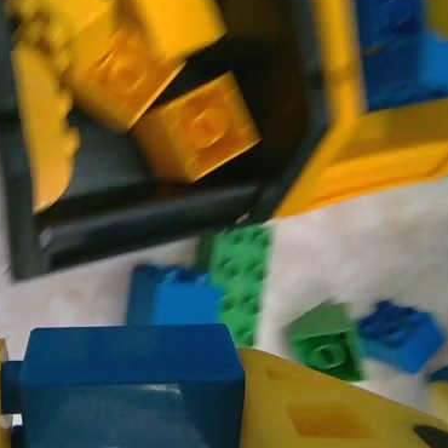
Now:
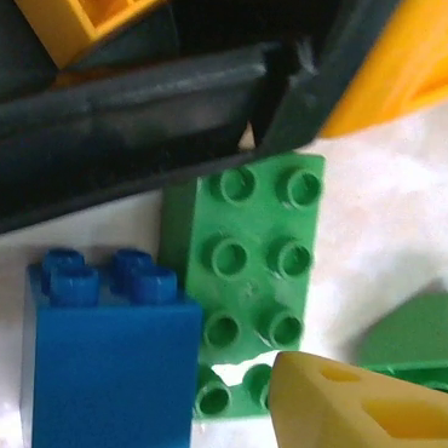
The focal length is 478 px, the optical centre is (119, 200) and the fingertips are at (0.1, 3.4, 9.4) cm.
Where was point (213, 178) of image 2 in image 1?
[225, 233]
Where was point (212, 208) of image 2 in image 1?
[223, 246]
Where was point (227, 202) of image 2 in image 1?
[231, 244]
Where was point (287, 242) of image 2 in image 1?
[256, 265]
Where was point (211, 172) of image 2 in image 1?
[230, 229]
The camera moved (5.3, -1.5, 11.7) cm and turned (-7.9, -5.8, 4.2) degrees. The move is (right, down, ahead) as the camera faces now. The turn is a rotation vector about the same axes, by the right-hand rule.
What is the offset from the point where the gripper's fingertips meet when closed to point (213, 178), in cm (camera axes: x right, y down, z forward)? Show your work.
Same point in image 1: (225, 233)
Lens distortion: small
Corrected for the turn = (225, 233) rotated by (7.9, 5.8, -4.2) degrees = (277, 157)
Disparity in x = 277 - 213 = 64 px
Pixels from centre = 277 - 119 = 158 px
Depth = (focal length * move right - pixels from centre * move ahead) / disparity = (478 * 5.3 - 158 * 11.7) / 64 = (2533.4 - 1848.6) / 64 = 684.8 / 64 = 10.7 cm
Right of the camera = (x - centre x) * depth / focal length = (213 - 119) * 10.7 / 478 = 2.1 cm
Down from the camera = (y - centre y) * depth / focal length = (178 - 200) * 10.7 / 478 = -0.5 cm
From the fingertips = (right, down, depth) - fingertips = (2.1, -0.5, 10.7) - (0.1, 3.4, 9.4) = (2.0, -3.9, 1.3) cm
Is that point where the fingertips would close? no
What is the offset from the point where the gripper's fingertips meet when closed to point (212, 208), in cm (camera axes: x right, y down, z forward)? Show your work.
Same point in image 1: (223, 246)
Lens distortion: small
Corrected for the turn = (223, 246) rotated by (7.9, 5.8, -4.2) degrees = (275, 171)
Disparity in x = 275 - 212 = 63 px
Pixels from centre = 275 - 119 = 156 px
Depth = (focal length * move right - pixels from centre * move ahead) / disparity = (478 * 5.3 - 156 * 11.7) / 63 = (2533.4 - 1825.2) / 63 = 708.2 / 63 = 11.2 cm
Right of the camera = (x - centre x) * depth / focal length = (212 - 119) * 11.2 / 478 = 2.2 cm
Down from the camera = (y - centre y) * depth / focal length = (208 - 200) * 11.2 / 478 = 0.2 cm
From the fingertips = (right, down, depth) - fingertips = (2.2, 0.2, 11.2) - (0.1, 3.4, 9.4) = (2.1, -3.2, 1.8) cm
Is that point where the fingertips would close? no
